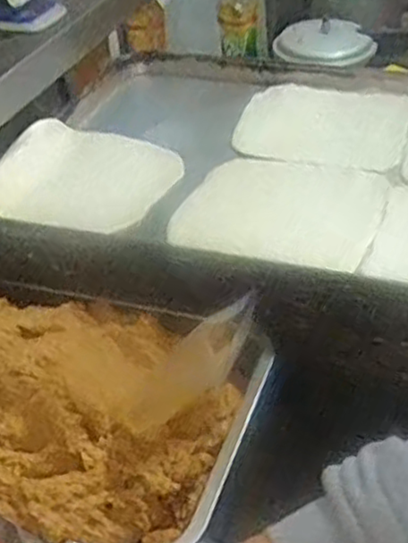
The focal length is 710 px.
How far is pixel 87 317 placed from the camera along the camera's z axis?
657 mm

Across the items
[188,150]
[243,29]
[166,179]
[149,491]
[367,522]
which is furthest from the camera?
[243,29]

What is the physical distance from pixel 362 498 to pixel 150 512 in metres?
0.219

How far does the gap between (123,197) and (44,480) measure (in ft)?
1.294

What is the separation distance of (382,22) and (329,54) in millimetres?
581

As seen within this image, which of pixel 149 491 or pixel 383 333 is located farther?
pixel 383 333

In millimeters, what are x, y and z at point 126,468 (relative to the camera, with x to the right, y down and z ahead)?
(-57, 145, 512)

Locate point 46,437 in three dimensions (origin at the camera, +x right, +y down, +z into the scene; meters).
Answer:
(-0.120, 0.127, 0.538)

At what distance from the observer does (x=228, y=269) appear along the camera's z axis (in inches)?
24.89

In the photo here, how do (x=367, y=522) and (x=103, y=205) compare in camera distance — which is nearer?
(x=367, y=522)

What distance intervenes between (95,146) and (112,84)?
14.9 cm

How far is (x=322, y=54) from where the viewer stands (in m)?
2.078

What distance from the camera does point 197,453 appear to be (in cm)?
54.3

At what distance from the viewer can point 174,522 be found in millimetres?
509

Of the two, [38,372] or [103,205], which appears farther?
[103,205]

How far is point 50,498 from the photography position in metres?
0.492

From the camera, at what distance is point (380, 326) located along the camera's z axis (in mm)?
603

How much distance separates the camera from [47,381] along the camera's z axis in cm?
56.2

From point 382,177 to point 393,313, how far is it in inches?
8.63

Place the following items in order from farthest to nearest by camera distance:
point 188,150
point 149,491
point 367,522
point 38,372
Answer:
1. point 188,150
2. point 38,372
3. point 149,491
4. point 367,522

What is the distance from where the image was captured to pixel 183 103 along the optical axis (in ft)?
3.127

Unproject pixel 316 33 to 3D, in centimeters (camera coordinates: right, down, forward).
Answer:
(31.2, -65.3, 200.1)

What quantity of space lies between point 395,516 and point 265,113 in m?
0.591
